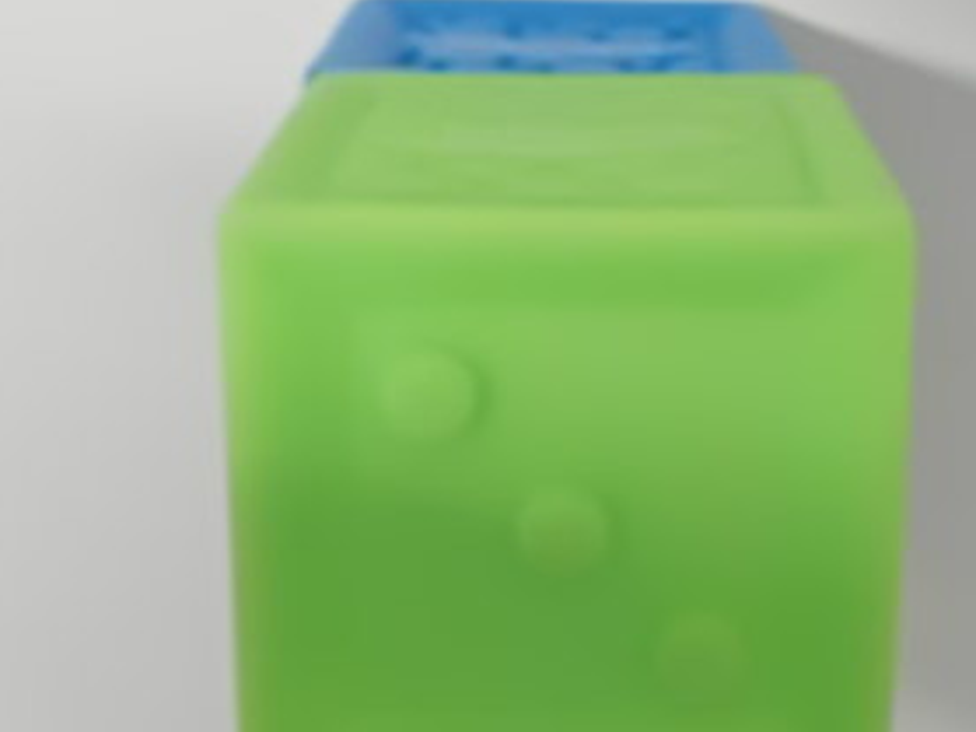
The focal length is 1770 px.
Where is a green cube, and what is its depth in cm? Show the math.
Location: (568, 337)
Edge pixels: (232, 450), (904, 450)
Span in pixels = 904 - 232 = 672 px
Real span ≈ 5.2 cm
Distance = focal length × real span / span in pixels = 1770 × 5.2 / 672 = 13.7 cm
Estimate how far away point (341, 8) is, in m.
0.23
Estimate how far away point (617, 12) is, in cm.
22.4
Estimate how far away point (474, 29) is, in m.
0.21
